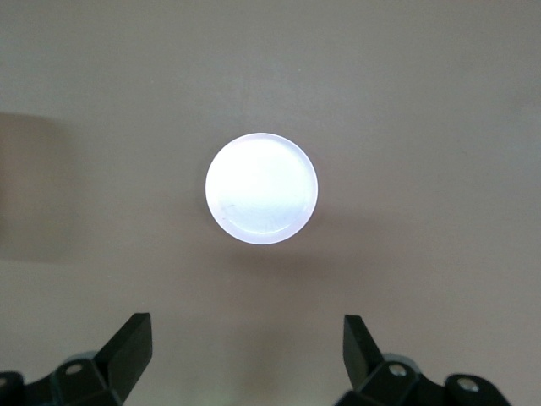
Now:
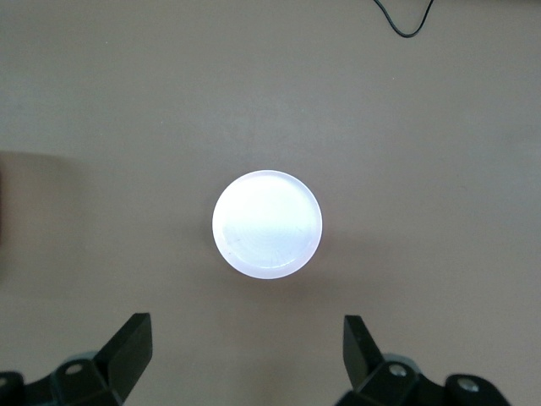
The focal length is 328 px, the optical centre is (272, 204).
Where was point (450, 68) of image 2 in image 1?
[458, 24]
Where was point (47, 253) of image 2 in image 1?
[39, 217]
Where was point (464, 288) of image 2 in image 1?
[460, 256]
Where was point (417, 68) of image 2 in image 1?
[421, 24]
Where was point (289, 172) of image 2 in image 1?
[285, 135]
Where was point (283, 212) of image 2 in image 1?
[278, 177]
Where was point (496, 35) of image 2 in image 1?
out of view
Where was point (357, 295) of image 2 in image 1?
[351, 262]
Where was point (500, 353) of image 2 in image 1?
[491, 319]
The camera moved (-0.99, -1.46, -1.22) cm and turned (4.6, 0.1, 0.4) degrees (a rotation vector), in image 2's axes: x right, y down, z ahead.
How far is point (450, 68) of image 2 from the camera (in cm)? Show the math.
Same point in image 1: (458, 24)
Lens distortion: small
Corrected for the turn = (458, 24) rotated by (-4.6, -0.1, -0.4) degrees = (449, 56)
Parallax in y = 56 - 68 = -12 px
Pixels from centre = 56 - 204 = -148 px
Depth = (focal length * move down - pixels from centre * move ahead) / parallax = (328 * (-1.46) - (-148) * (-1.22)) / (-12) = (-478.88 - 180.56) / (-12) = -659.44 / (-12) = 55.0 cm
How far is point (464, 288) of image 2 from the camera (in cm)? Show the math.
Same point in image 1: (460, 256)
Lens distortion: small
Corrected for the turn = (460, 256) rotated by (-4.6, -0.1, -0.4) degrees = (463, 282)
Parallax in y = 282 - 288 = -6 px, too small to triangulate
Estimated depth ~ 57.6 cm
